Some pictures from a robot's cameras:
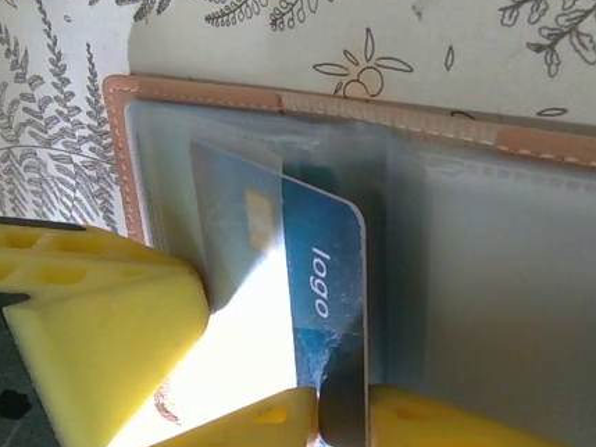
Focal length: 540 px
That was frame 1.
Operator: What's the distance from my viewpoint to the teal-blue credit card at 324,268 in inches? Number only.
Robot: 3.6
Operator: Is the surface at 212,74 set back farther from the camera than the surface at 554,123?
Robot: Yes.
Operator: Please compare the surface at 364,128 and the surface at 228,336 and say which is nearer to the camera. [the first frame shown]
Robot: surface at 364,128
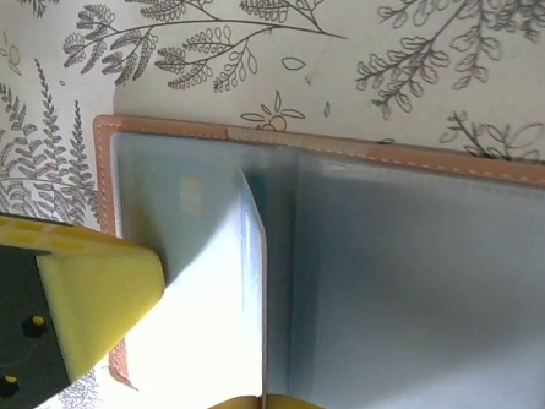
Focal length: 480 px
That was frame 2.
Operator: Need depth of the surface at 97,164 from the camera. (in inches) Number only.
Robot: 6.9
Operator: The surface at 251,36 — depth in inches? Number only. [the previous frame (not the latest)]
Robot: 4.1
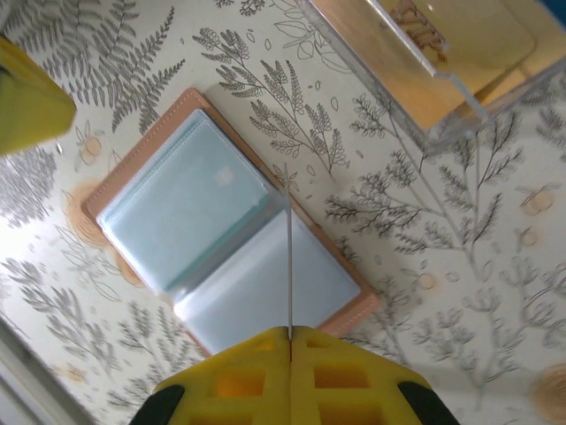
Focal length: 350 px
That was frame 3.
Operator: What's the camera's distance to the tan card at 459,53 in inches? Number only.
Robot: 5.4
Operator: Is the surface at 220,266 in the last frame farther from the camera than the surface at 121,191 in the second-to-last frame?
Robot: Yes.
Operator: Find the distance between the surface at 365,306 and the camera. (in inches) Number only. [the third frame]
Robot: 7.4
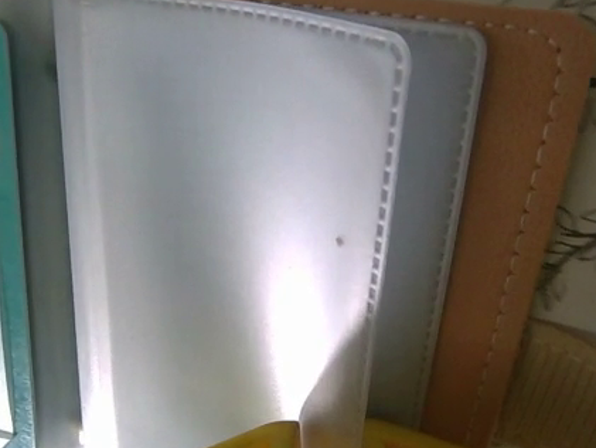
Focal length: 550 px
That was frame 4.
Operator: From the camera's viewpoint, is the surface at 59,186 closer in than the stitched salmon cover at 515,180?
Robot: No.
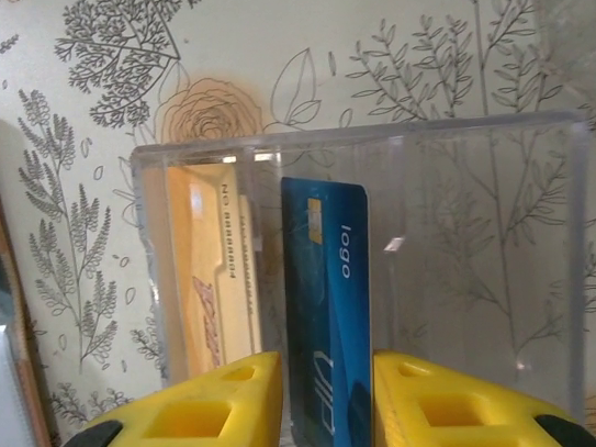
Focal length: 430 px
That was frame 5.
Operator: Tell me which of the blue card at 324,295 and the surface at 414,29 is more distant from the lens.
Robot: surface at 414,29
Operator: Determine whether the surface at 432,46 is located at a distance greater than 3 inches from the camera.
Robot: Yes.
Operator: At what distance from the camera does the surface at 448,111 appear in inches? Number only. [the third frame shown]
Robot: 6.0
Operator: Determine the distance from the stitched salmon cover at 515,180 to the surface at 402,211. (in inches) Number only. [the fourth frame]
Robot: 0.6
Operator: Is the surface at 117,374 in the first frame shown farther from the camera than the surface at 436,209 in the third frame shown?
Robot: No.
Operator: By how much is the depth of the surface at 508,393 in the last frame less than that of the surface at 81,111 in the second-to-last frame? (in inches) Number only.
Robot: 0.9
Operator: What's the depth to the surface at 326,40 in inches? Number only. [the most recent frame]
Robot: 5.5
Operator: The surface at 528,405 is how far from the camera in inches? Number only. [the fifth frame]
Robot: 2.5
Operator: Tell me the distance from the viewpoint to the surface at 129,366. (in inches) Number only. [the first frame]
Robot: 4.4
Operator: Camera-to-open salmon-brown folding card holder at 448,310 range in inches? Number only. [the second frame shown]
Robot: 4.3
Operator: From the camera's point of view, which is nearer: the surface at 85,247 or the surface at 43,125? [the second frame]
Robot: surface at 85,247
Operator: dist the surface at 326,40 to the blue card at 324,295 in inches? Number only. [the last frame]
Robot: 3.4
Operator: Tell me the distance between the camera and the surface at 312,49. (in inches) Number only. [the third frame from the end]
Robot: 7.1
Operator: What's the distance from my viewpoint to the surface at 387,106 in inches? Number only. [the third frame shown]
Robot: 7.0
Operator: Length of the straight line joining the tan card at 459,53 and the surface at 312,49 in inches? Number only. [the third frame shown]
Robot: 2.9
